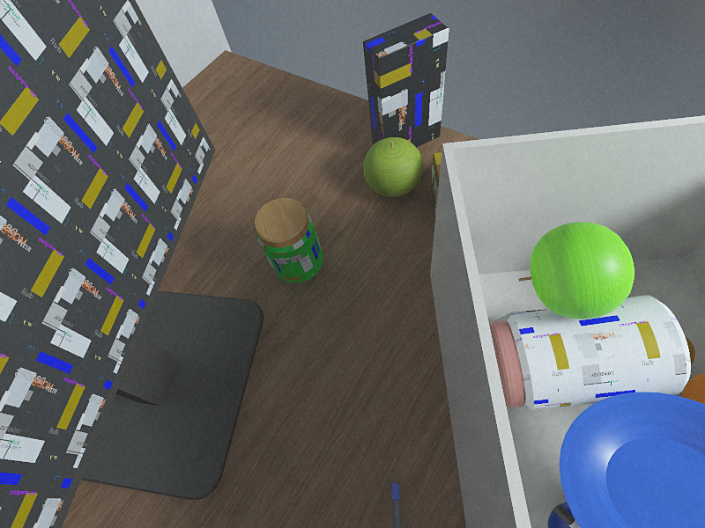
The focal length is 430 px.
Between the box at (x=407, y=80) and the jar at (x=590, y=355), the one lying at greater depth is the box.
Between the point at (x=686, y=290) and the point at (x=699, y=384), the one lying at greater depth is the point at (x=686, y=290).
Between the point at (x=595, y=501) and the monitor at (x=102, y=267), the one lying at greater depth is the monitor at (x=102, y=267).
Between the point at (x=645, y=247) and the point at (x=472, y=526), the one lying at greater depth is the point at (x=645, y=247).
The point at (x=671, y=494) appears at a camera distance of 0.301 m.
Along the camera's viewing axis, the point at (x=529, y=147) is 0.337 m out.
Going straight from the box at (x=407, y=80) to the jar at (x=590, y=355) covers 0.372 m.
